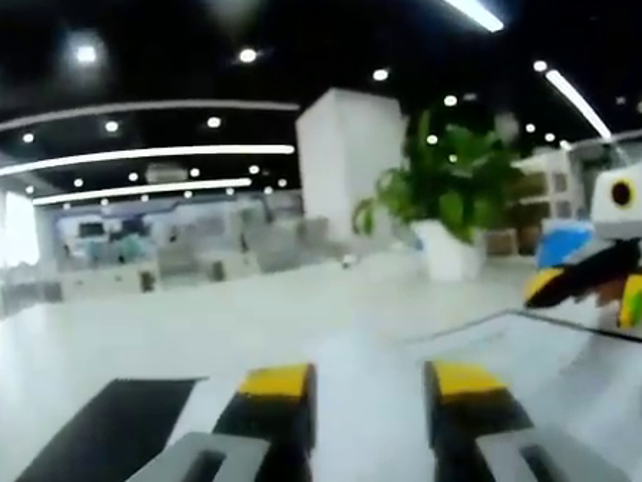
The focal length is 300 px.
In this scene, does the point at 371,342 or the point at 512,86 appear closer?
the point at 371,342

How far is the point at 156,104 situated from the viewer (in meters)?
3.34

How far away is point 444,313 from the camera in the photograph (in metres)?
0.39

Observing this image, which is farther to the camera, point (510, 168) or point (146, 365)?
point (510, 168)

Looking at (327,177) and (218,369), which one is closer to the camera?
(218,369)

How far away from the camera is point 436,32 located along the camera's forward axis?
8.276ft

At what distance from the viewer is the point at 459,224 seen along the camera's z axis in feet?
1.68

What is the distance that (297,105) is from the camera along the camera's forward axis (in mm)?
3951

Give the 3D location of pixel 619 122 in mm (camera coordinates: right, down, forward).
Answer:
(4667, -1838, 2825)

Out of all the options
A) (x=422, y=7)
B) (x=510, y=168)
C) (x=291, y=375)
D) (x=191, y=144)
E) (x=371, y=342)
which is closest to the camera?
(x=291, y=375)

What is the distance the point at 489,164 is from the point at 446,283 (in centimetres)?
24.3

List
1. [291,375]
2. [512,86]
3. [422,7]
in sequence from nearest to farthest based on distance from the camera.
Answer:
[291,375] → [422,7] → [512,86]

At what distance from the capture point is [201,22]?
222.5cm

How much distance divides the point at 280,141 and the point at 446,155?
5.23 meters

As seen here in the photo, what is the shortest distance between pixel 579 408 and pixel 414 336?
0.710 feet

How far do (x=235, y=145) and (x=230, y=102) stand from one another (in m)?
1.40

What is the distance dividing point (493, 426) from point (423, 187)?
0.55m

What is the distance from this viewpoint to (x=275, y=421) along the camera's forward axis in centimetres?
7.1

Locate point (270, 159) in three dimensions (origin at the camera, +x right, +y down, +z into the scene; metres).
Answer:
(-0.964, -1.473, 5.494)

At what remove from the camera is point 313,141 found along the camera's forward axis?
3753 mm

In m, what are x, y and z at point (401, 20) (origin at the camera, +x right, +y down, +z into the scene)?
(0.731, -2.184, 2.401)

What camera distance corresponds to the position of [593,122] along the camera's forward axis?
3339 millimetres

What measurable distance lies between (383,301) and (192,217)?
16.772 feet
